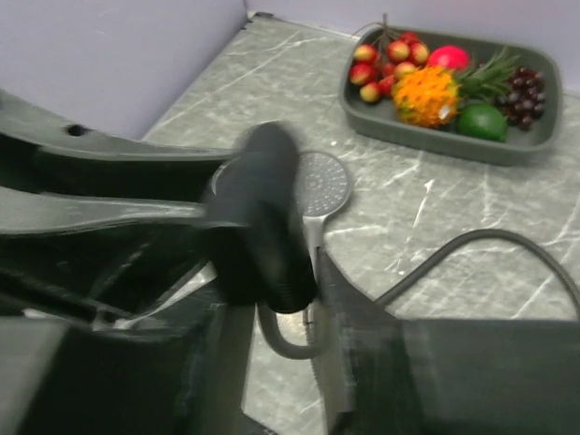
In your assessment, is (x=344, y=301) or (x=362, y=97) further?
(x=362, y=97)

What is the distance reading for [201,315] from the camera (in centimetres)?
8.4

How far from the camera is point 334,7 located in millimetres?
770

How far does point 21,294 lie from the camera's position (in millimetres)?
153

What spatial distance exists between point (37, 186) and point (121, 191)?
3.4 cm

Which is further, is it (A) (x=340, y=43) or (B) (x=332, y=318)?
(A) (x=340, y=43)

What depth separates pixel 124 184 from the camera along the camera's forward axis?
0.15m

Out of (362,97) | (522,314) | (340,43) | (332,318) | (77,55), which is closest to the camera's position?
(332,318)

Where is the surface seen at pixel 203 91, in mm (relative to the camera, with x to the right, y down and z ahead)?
(-175, -256, 747)

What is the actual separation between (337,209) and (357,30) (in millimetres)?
459

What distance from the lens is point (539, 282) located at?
1.631ft

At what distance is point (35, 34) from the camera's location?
0.50 meters

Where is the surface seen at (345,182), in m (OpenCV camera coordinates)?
(0.086, -0.055, 0.574)

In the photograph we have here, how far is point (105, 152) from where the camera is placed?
146mm

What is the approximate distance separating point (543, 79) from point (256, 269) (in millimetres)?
733

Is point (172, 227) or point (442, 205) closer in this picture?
point (172, 227)

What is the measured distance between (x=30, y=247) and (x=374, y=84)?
628 millimetres

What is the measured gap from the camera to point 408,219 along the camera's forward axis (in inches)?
22.15

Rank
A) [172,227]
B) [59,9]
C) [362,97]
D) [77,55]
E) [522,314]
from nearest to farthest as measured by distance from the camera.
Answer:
[172,227]
[522,314]
[59,9]
[77,55]
[362,97]

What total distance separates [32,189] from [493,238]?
56.0 cm

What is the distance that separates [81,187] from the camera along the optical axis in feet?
0.50

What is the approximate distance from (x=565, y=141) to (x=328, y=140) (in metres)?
0.41

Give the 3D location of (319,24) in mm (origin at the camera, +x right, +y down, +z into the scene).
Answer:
(68, -436, 822)
